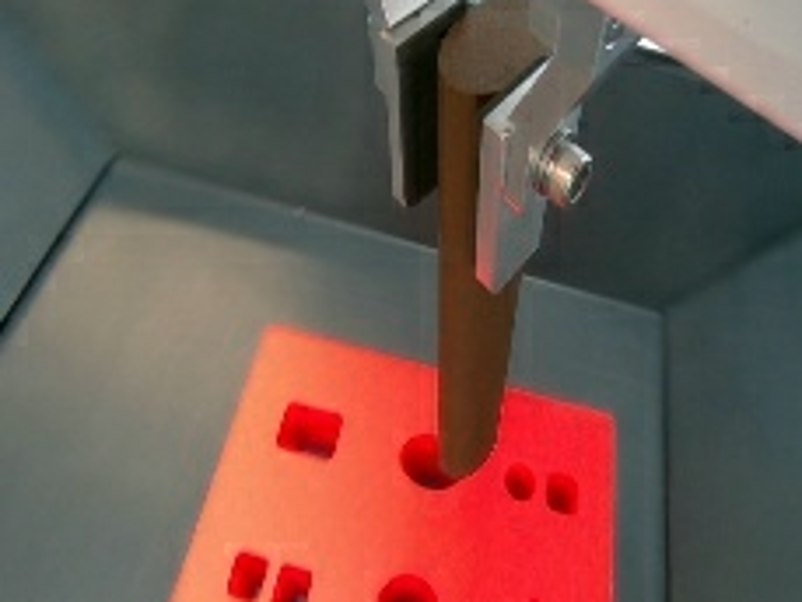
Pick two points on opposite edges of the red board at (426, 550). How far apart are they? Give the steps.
Physical span ≈ 23.4 cm
Edges: (190, 547), (610, 553)
Apparent span = sqrt((610 - 190)^2 + (553 - 547)^2) = 420 px
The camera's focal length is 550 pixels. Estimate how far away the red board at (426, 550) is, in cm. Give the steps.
Distance = focal length * physical span / apparent span = 550 * 23.4 / 420 = 30.6 cm
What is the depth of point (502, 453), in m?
0.334
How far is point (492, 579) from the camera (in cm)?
30.0
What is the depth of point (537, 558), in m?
0.307
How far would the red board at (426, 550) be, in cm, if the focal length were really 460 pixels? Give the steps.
Distance = focal length * physical span / apparent span = 460 * 23.4 / 420 = 25.6 cm
